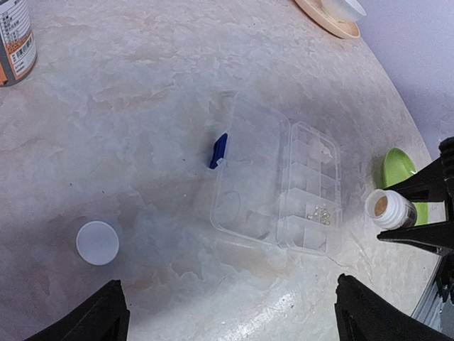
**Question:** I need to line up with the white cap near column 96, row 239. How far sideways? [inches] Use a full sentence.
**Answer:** Measured left/right from the fingertips, the white cap near column 96, row 239 sits 3.3 inches to the left.

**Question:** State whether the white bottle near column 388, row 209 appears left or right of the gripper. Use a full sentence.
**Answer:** The white bottle near column 388, row 209 lies to the gripper's right.

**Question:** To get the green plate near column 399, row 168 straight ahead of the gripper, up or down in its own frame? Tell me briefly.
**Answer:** You'd move down.

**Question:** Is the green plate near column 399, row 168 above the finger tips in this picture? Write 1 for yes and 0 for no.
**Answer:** 1.

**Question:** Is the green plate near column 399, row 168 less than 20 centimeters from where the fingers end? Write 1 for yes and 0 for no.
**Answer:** 0

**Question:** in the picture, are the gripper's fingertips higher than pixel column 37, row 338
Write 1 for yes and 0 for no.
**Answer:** 1.

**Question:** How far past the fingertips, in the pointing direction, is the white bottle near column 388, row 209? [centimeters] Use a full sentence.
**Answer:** Counting only the direction the gripper points, the white bottle near column 388, row 209 is ahead of the jaw tips by 7.3 centimeters.

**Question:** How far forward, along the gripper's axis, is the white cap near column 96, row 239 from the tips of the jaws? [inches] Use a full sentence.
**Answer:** In the pointing direction, the distance still to close between the jaws and the white cap near column 96, row 239 is 1.7 inches.

